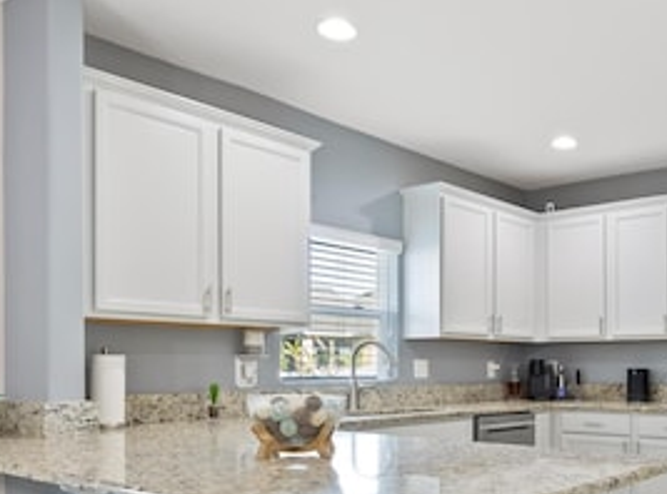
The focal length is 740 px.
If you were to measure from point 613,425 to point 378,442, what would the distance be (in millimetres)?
2730

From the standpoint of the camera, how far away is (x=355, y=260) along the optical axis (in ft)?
15.2

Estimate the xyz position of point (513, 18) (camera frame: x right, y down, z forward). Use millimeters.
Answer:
(756, -917, 3133)

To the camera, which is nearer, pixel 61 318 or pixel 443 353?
pixel 61 318

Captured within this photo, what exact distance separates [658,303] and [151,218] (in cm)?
330

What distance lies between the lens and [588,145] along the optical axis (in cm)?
475

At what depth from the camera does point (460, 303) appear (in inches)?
187

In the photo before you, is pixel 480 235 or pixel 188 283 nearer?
pixel 188 283

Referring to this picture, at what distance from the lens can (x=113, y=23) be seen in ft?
11.2

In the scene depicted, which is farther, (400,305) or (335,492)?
(400,305)

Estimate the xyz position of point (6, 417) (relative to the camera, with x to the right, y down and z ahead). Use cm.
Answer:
(-124, 68, 297)

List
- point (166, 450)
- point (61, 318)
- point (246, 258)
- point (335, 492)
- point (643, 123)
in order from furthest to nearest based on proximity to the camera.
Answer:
point (643, 123) > point (246, 258) > point (61, 318) > point (166, 450) > point (335, 492)

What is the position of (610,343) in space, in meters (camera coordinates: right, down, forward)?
(2.09, 0.72, 5.25)

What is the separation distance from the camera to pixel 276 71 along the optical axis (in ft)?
12.5

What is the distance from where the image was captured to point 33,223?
297 centimetres

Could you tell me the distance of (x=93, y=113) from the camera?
10.4 feet

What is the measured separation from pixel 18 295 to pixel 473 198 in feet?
9.52

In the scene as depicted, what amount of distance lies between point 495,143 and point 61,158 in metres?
2.77

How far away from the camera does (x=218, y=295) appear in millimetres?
3450

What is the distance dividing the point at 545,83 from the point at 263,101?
1.49m

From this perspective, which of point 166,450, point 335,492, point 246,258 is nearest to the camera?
point 335,492

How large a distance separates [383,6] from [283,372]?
198cm

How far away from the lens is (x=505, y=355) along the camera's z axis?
5601 millimetres
